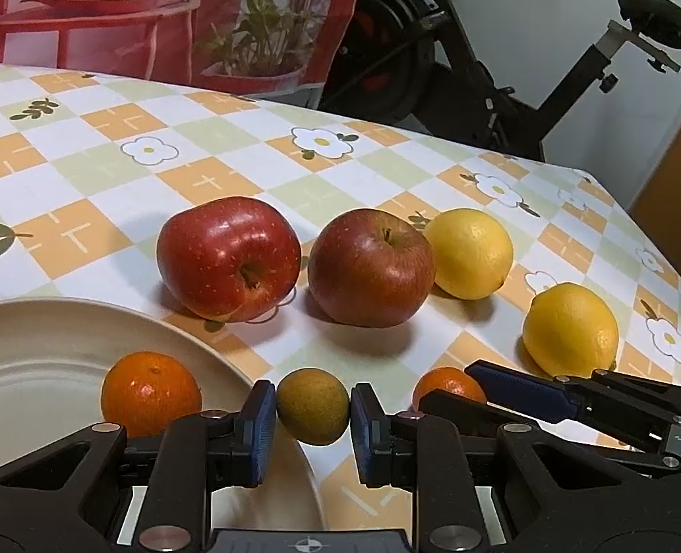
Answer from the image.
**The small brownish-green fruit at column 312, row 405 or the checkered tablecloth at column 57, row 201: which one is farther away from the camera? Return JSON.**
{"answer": "checkered tablecloth"}

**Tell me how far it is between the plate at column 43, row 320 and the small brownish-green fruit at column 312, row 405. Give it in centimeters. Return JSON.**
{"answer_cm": 12.7}

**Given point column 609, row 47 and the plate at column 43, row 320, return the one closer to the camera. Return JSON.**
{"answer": "plate at column 43, row 320"}

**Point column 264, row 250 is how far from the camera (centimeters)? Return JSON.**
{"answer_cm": 22.3}

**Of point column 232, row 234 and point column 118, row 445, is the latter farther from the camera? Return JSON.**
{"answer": false}

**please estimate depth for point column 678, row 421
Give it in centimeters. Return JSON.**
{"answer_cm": 17.4}

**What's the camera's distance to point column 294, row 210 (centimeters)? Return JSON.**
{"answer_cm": 33.9}

